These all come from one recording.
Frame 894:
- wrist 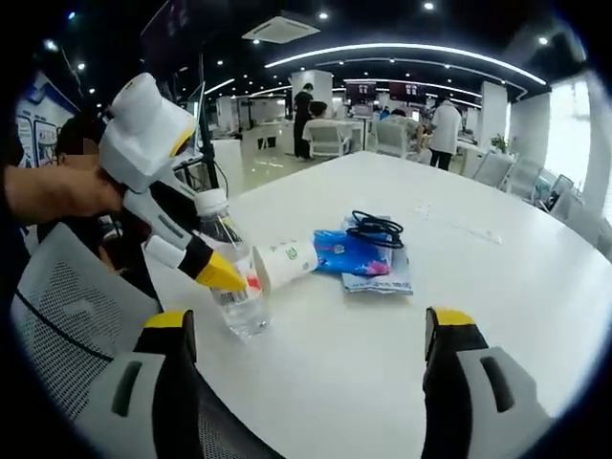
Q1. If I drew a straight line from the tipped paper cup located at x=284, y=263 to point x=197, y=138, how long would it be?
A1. ~0.53 metres.

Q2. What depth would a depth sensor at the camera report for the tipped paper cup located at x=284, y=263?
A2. ~0.27 metres.

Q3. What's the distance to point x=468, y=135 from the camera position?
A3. ~3.78 metres.

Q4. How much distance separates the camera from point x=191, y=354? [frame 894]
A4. ~0.07 metres.

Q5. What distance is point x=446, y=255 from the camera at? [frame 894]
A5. ~0.34 metres.

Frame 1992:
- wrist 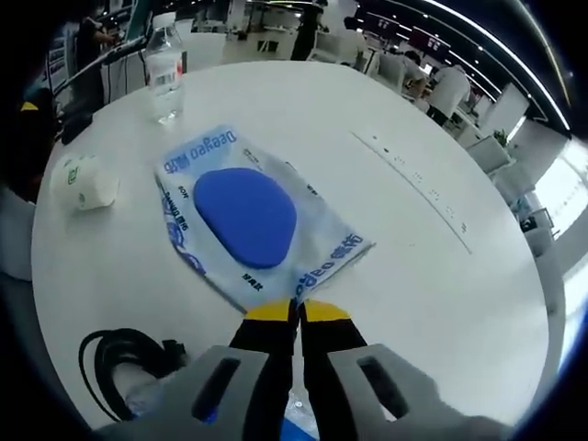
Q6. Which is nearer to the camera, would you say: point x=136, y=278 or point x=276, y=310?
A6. Point x=276, y=310.

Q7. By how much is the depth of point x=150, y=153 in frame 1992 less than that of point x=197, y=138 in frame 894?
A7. 0.34 metres.

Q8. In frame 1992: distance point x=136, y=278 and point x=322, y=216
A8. ~0.18 metres.

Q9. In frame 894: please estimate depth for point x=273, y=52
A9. ~3.67 metres.

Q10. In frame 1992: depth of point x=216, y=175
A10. ~0.18 metres.

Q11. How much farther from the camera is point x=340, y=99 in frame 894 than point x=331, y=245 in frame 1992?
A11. 5.01 metres.

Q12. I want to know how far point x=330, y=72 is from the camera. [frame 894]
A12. ~4.94 metres.

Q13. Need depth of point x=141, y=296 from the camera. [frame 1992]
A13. ~0.11 metres.

